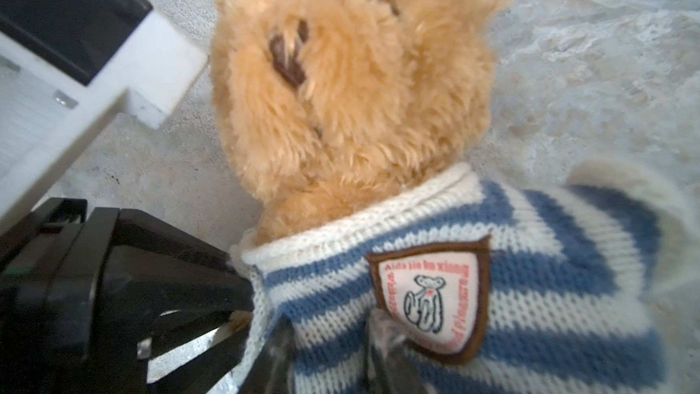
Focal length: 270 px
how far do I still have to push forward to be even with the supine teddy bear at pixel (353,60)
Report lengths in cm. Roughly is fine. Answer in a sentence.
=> For the fingertips to be even with the supine teddy bear at pixel (353,60), the arm must advance 2 centimetres.
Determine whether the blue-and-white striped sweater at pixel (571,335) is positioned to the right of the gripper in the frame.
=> yes
